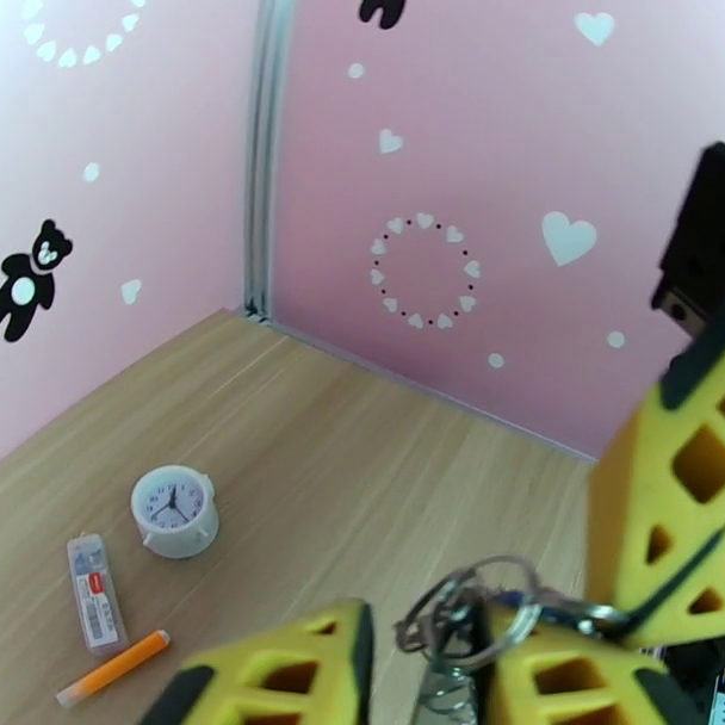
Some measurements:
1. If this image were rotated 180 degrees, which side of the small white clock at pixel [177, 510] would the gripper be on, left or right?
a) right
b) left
b
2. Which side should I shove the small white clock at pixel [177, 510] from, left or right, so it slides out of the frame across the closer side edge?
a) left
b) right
b
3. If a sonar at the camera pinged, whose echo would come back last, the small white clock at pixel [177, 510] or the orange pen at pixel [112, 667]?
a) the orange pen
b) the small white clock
b
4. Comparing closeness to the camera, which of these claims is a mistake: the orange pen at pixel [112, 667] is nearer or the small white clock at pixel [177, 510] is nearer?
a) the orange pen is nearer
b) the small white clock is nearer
b
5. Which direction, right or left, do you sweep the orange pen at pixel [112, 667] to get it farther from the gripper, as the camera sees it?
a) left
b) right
a
